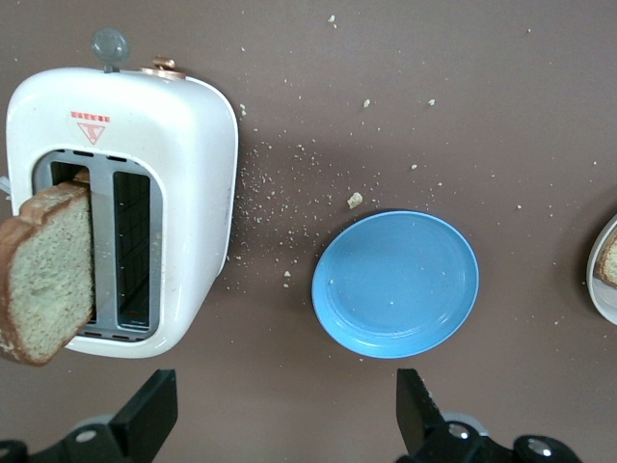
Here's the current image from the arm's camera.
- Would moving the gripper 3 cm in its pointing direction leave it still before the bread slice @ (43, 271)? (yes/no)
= yes
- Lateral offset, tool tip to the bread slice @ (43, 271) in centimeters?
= left 15.5
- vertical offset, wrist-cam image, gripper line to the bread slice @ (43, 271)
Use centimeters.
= up 3.4
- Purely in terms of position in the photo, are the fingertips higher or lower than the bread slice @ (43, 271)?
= lower
